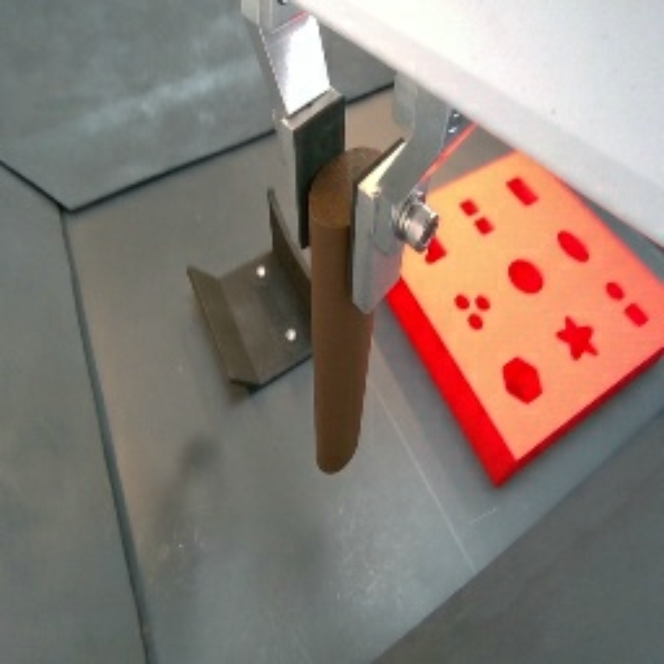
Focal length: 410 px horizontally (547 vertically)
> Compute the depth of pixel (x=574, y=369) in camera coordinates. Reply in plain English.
From the viewpoint of this photo, pixel (x=574, y=369) is 0.359 meters away.
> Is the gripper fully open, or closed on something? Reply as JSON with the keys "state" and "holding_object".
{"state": "closed on an object", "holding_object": true}
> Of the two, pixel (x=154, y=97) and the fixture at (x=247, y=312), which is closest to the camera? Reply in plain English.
For pixel (x=154, y=97) versus the fixture at (x=247, y=312), closer to the camera is the fixture at (x=247, y=312).
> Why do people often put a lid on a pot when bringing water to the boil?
The lid traps heat and steam, so the water boils faster and uses less energy.
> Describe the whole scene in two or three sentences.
A metal two-fingered gripper holds a brown cylindrical peg upright over a grey surface. To the right is a red board with holes of various shapes, including a star and a hexagon. A dark angled bracket with two light round spots sits behind the peg on the left.
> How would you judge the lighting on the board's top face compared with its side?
The top face is brightly lit and looks washed out to a pale orange, while the side is a deeper, more saturated red.
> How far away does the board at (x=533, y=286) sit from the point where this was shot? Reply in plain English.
The picture puts the board at (x=533, y=286) at a depth of 0.405 meters.
